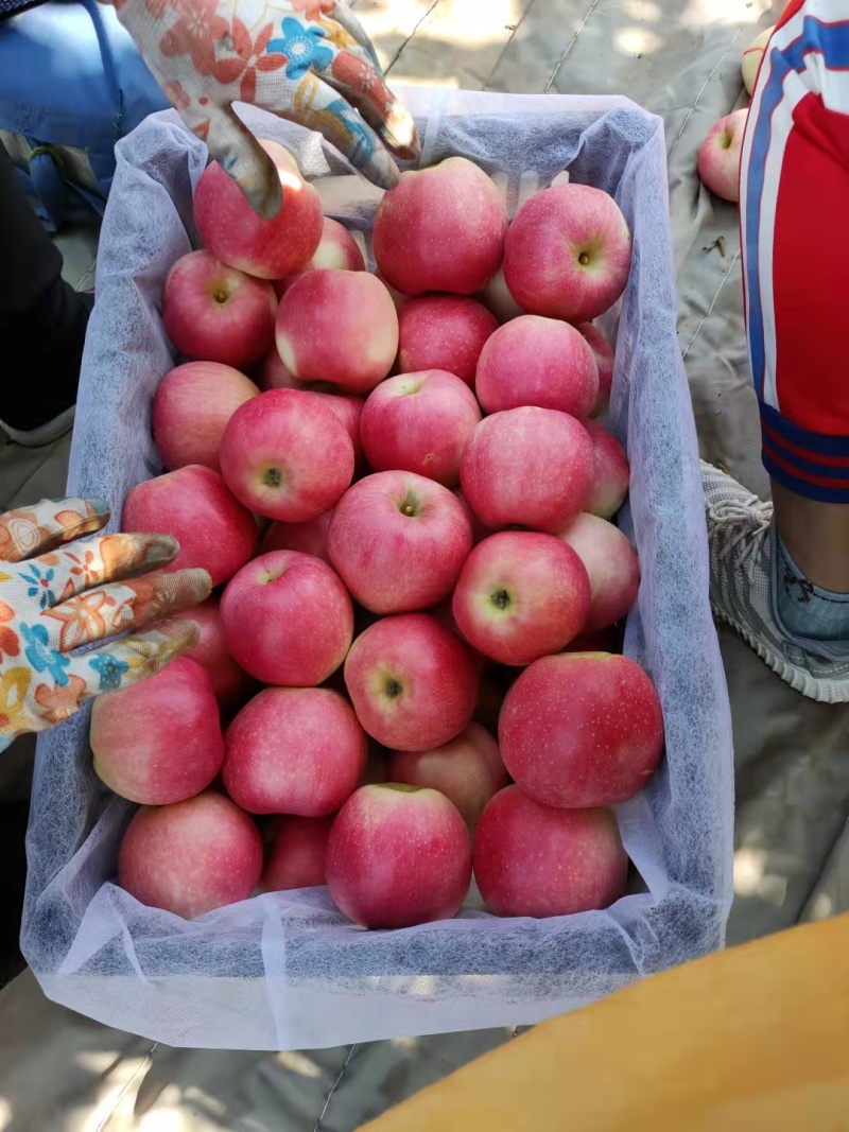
Q: how far the white mesh liner seen at (668, 632) from the pile of apple seen at (391, 561)
Roughly is fine. Write numbers in words.
A: fifteen centimetres
Q: Camera distance of the red apple seen at (582, 729)? Roughly is fine. Write numbers in words.
A: sixty-seven centimetres
Q: Distance of the pile of apple seen at (391, 561) from the lens? Roughly is fine. Write numbers in words.
A: seventy-three centimetres
Q: What depth would a depth sensor at the camera report for the white mesh liner seen at (668, 632)? Roughly is fine. Write numbers in words.
A: seventy centimetres
Q: For the log: distance between the red apple seen at (582, 729) and pixel (118, 458)? Roughly is fine. Write numbers in words.
A: thirty-one centimetres
Q: Depth-wise, pixel (544, 557) or pixel (520, 132): which comes first?
A: pixel (544, 557)
